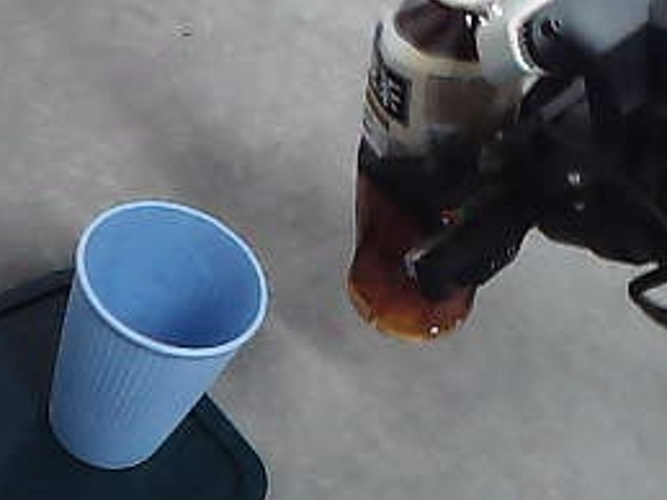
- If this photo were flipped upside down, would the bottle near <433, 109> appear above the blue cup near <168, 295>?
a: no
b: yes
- a
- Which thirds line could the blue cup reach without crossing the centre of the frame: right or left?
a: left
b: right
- a
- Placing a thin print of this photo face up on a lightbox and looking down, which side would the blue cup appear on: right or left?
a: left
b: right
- a
